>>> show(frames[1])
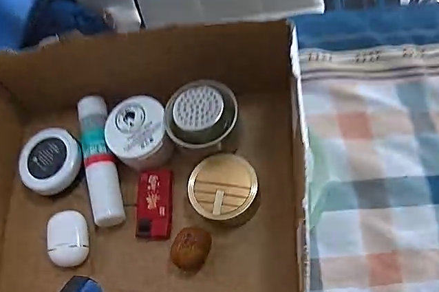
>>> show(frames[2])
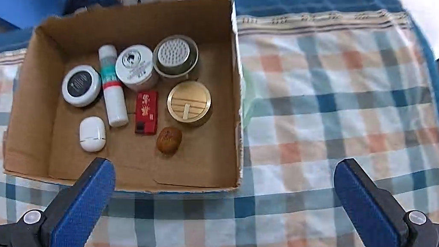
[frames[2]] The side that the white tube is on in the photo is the left.
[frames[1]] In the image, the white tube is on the left.
